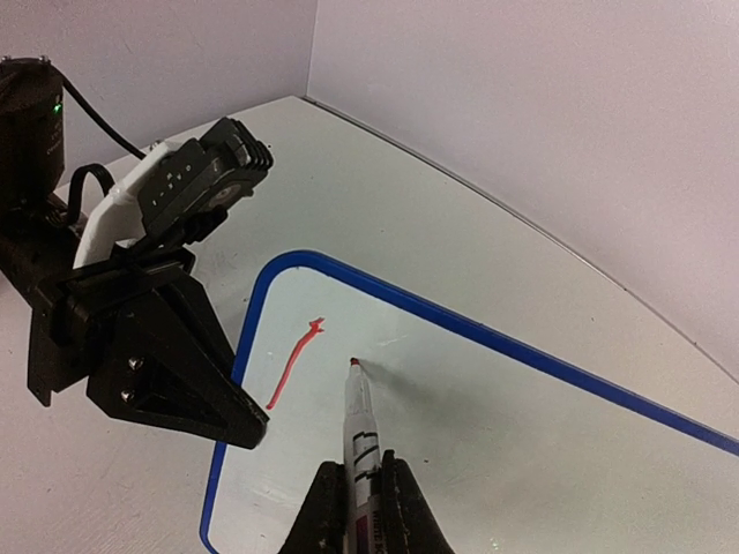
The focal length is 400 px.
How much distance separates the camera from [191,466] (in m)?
0.257

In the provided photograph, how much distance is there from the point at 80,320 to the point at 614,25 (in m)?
0.571

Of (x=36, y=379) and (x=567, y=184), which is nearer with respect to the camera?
(x=36, y=379)

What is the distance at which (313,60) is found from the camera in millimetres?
701

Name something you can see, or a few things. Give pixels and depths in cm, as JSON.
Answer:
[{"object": "marker", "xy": [363, 433], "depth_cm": 9.9}, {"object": "whiteboard", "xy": [543, 450], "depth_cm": 13.0}]

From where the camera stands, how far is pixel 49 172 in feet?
0.495

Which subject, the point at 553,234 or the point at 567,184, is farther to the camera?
the point at 553,234

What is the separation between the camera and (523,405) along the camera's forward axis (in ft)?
0.420

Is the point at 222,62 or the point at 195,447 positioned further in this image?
the point at 222,62

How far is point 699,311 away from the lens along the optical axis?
17.10 inches

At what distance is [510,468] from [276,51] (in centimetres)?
73.4

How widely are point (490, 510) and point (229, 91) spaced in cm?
70.1

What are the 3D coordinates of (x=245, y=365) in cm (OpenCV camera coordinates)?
(-4.7, 3.5, 15.3)

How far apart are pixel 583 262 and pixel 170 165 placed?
52.9cm

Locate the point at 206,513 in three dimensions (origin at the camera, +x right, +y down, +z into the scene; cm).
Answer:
(-8.7, 13.2, 18.5)

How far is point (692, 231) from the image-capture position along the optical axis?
401 millimetres

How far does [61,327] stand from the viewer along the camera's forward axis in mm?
126

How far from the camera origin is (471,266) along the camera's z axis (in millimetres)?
456
